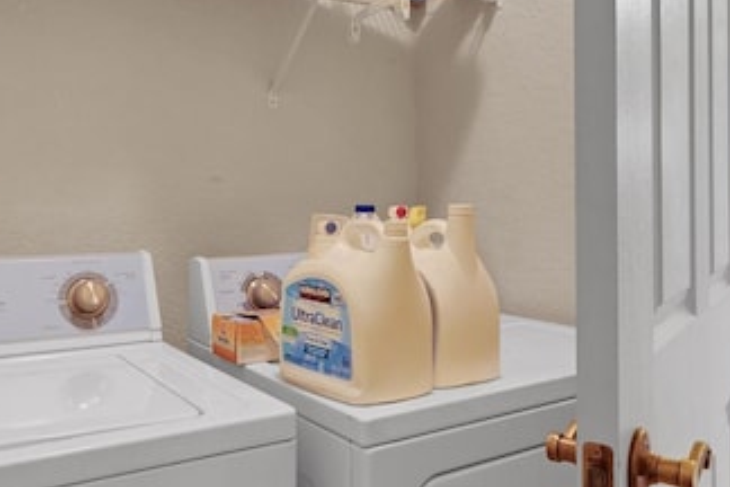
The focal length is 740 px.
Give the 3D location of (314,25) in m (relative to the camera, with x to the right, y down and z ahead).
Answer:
(-0.15, -0.65, 2.16)

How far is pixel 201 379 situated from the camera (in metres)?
1.33

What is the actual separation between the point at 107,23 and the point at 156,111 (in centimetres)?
25

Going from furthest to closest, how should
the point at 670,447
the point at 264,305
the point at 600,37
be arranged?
the point at 264,305 > the point at 670,447 > the point at 600,37

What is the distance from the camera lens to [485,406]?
1.34m

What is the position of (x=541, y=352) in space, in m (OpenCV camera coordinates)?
(0.39, 0.24, 1.69)

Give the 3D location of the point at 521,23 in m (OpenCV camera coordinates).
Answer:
(0.44, -0.62, 2.08)

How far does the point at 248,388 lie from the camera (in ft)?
4.19

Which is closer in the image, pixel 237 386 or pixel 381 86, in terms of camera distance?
pixel 237 386

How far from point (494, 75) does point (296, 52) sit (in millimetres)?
580

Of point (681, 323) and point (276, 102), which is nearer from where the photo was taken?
point (681, 323)

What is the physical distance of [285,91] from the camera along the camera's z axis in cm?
212

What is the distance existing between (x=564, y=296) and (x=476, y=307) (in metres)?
0.70

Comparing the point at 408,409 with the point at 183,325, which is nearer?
the point at 408,409

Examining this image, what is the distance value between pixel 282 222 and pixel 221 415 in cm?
106

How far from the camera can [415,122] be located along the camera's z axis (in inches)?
95.7

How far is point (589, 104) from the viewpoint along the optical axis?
651 millimetres

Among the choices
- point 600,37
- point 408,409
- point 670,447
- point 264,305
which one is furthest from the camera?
point 264,305

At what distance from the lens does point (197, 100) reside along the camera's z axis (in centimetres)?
196

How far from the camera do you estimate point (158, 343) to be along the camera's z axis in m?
1.60

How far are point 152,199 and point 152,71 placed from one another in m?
0.34

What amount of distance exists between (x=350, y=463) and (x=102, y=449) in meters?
0.41

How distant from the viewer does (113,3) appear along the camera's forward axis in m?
1.81
